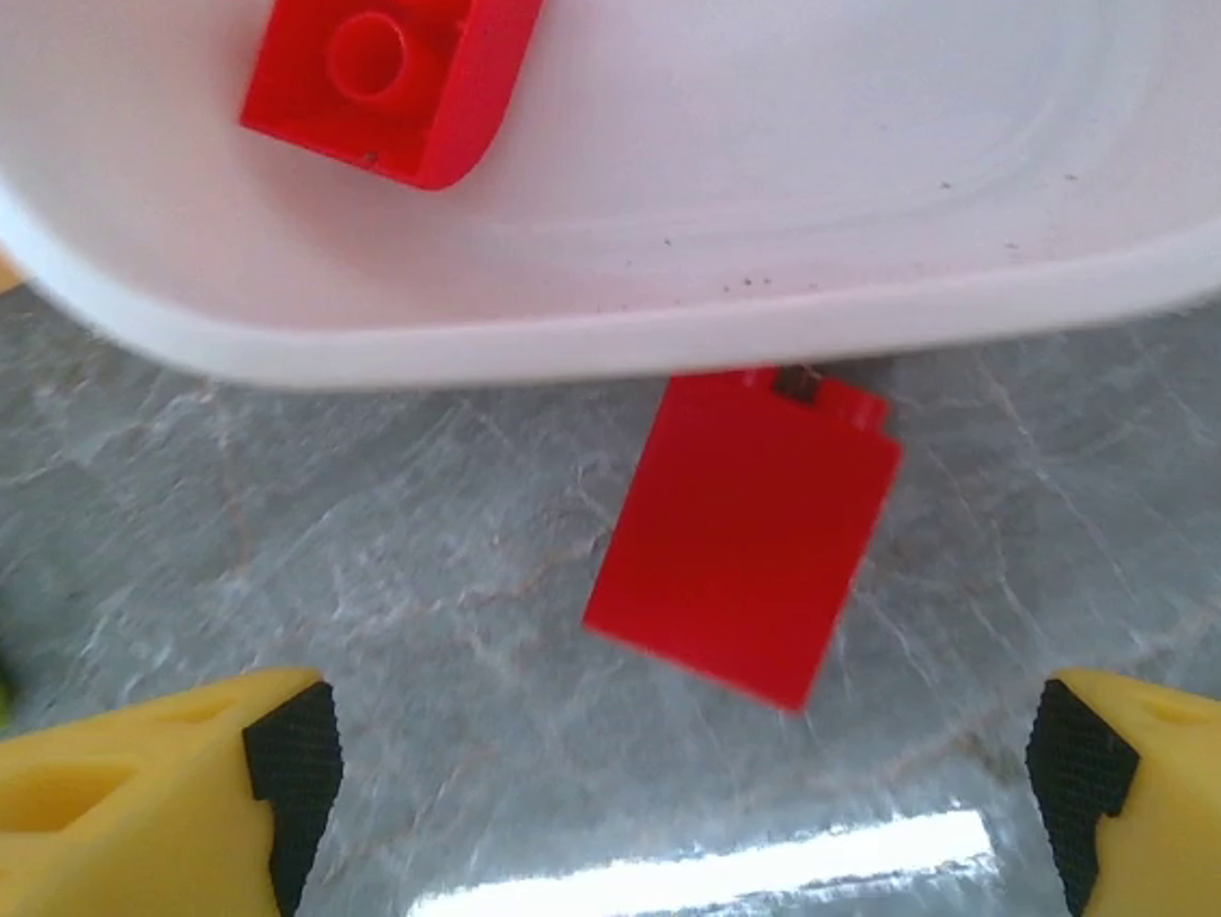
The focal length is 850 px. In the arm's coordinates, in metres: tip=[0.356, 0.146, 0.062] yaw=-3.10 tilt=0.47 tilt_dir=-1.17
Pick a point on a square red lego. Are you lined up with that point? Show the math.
Square red lego: at (764, 475)
Going straight down, the gripper lands at: (707, 656)
Offset right in the image ≈ 0.007 m
Offset up in the image ≈ 0.025 m
Image right, in the arm's axes = (cos(yaw), sin(yaw)) = (cos(-3.10), sin(-3.10)) = (-0.999, -0.042)
Image up, in the arm's axes = (-sin(yaw), cos(yaw)) = (0.042, -0.999)
Move = offset right × image right + offset up × image up = 0.007 × (-0.999, -0.042) + 0.025 × (0.042, -0.999) = (-0.006, -0.025) m
New position = tip + move = (0.356, 0.146) + (-0.006, -0.025) = (0.350, 0.121) m
Distance to move = √((-0.006)² + (-0.025)²) = 0.026 m
Lined up (within 0.02 m)? 0.026 ≥ 0.02, so no
